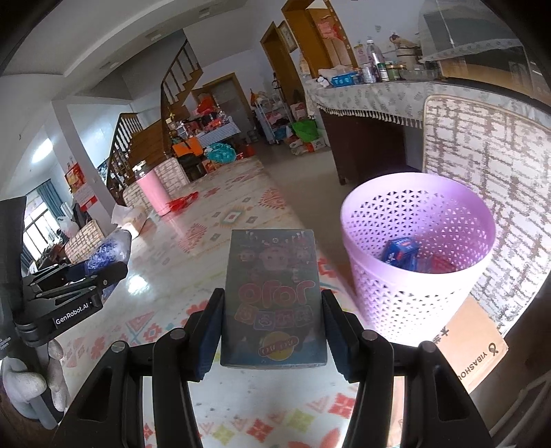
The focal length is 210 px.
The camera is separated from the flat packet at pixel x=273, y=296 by 111 mm.
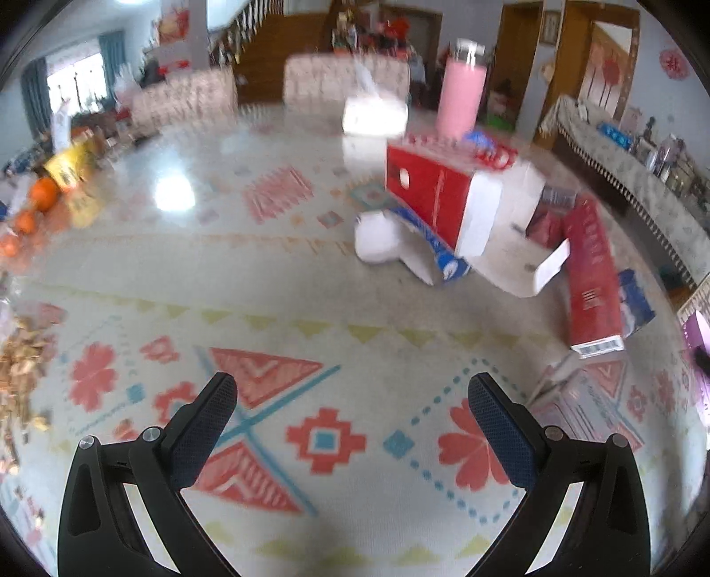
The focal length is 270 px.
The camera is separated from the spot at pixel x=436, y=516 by 91 mm.
